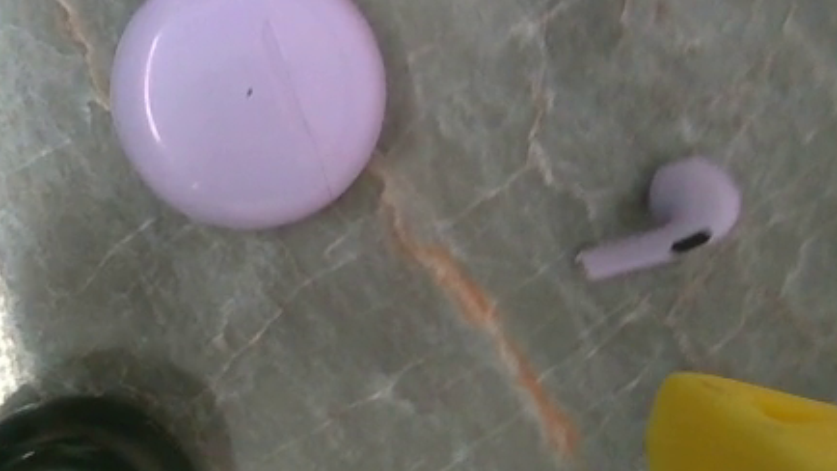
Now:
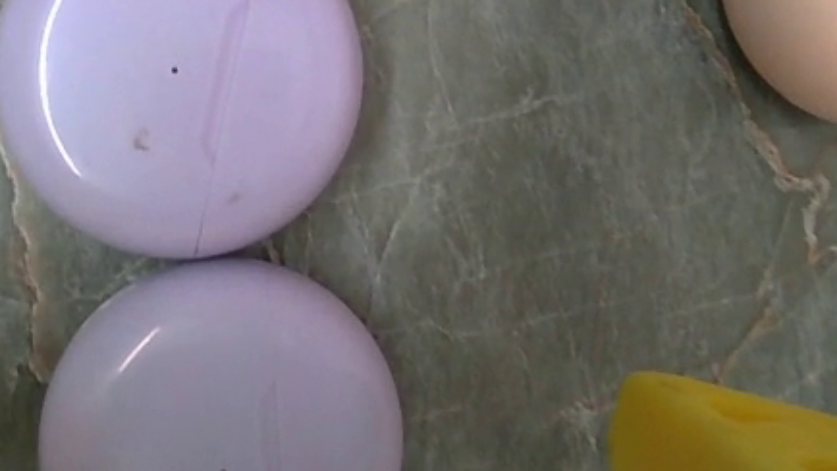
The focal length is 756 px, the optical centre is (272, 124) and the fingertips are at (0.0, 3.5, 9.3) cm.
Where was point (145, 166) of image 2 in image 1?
out of view
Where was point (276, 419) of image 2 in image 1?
[277, 45]
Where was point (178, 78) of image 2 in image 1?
out of view
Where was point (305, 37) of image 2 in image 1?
out of view
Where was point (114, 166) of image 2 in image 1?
out of view
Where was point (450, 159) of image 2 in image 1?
out of view
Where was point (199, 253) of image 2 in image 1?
out of view
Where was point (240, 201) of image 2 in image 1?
out of view
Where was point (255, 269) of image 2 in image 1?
out of view
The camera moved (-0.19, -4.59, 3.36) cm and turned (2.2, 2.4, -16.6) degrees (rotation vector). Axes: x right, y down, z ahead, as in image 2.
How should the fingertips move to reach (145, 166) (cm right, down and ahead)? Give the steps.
Match in image 1: out of view, so can't triangulate
Depth ≈ 9.6 cm
Right of the camera = (x − centre x) × depth ÷ focal length = (145 − 272) × 9.6 ÷ 756 = -1.6 cm
Down from the camera = (y − centre y) × depth ÷ focal length = (166 − 124) × 9.6 ÷ 756 = 0.5 cm
From the fingertips = (right, down, depth) − fingertips = (-1.6, 0.5, 9.6) − (0.0, 3.5, 9.3) = (-1.6, -3.0, 0.3) cm
If I closed now, would that point be between the fingertips? no
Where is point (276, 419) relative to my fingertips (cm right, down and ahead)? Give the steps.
Match in image 1: (277, 45)
Lens distortion: small
Corrected for the turn = (277, 45) rotated by (-2.2, -2.4, 16.6) degrees = (264, 74)
Shift in y = 74 − 419 = -345 px
Pixels from centre = 74 − 124 = -50 px
Depth = (focal length × move down − pixels from centre × move ahead) ÷ shift = (756 × (-4.59) − (-50) × 3.36) ÷ (-345) = (-3470.04 − (-168)) ÷ (-345) = -3302.04 ÷ (-345) = 9.6 cm
Right of the camera = (x − centre x) × depth ÷ focal length = (276 − 272) × 9.6 ÷ 756 = 0.1 cm
Down from the camera = (y − centre y) × depth ÷ focal length = (419 − 124) × 9.6 ÷ 756 = 3.7 cm
From the fingertips = (right, down, depth) − fingertips = (0.1, 3.7, 9.6) − (0.0, 3.5, 9.3) = (0.1, 0.2, 0.3) cm
If I closed now, would that point be between the fingertips? yes
